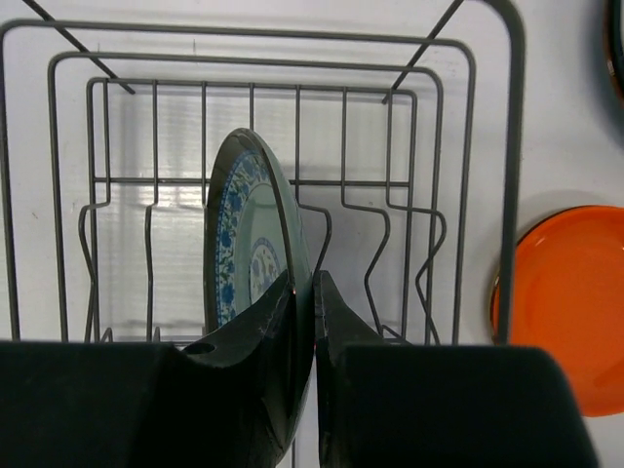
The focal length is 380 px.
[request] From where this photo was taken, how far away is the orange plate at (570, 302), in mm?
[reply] 287 millimetres.
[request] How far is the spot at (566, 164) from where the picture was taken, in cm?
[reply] 28.5 centimetres.
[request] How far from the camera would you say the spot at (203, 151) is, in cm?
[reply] 26.4 centimetres.
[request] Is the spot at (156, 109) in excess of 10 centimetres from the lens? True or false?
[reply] True.
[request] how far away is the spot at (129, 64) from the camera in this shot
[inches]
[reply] 10.2 inches.
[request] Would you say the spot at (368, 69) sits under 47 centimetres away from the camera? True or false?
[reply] True.
